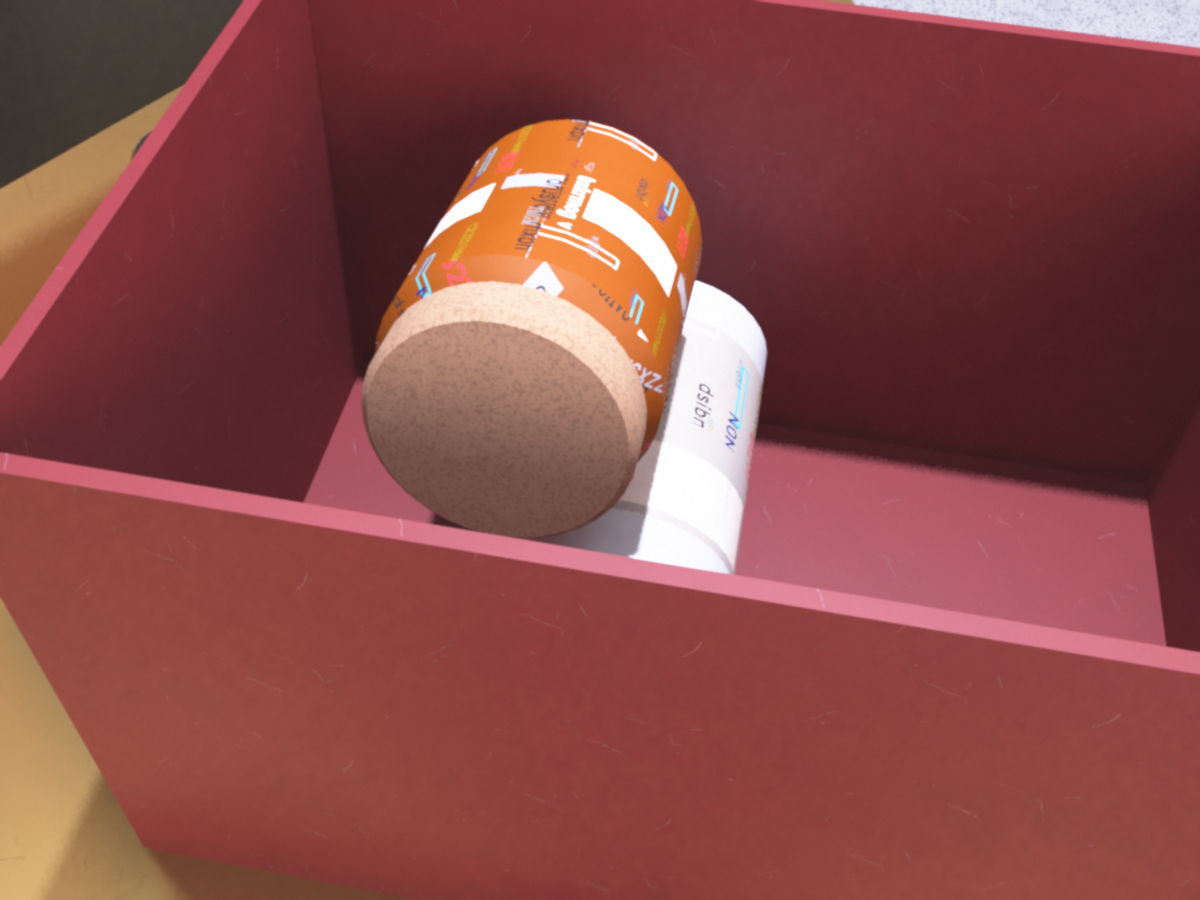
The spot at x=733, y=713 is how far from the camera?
24.7 cm

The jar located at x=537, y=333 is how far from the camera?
26.6 cm

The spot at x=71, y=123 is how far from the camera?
42.1 cm

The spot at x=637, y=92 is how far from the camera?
37.4 cm

